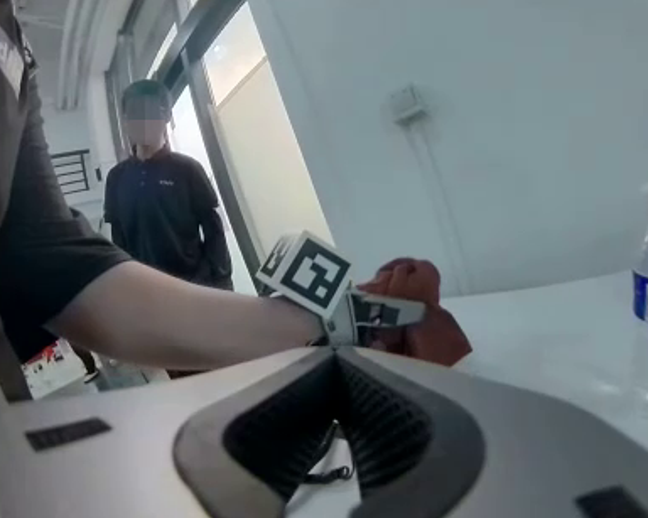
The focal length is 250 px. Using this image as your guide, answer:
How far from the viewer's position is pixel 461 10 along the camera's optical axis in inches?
15.27

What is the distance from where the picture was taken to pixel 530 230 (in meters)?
0.50

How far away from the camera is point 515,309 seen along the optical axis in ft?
1.47

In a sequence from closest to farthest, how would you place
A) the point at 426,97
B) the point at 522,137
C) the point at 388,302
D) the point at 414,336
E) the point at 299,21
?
the point at 388,302 < the point at 414,336 < the point at 522,137 < the point at 426,97 < the point at 299,21

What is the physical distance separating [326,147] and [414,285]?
0.57 m

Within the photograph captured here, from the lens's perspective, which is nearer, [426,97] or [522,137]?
[522,137]

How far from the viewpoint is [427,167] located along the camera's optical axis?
1.974ft

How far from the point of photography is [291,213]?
1.40m

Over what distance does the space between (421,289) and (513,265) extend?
0.43 metres

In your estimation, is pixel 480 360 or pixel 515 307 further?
pixel 515 307

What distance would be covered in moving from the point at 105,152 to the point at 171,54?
238.0cm

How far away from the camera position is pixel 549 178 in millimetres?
438

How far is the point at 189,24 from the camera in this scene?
3.816 ft

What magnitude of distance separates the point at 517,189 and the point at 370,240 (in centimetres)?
42.3

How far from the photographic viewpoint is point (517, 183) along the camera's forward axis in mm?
487

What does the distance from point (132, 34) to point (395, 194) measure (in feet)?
13.68

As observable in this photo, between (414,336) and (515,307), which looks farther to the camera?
(515,307)

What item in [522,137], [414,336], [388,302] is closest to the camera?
[388,302]

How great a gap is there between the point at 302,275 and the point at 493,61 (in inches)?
24.90

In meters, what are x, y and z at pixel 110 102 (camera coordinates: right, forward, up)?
(-3.183, 2.664, 2.185)

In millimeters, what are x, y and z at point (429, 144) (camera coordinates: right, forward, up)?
(270, 576, 287)

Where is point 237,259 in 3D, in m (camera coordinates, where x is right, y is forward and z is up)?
(-0.619, 1.779, -0.008)

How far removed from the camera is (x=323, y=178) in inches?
30.45
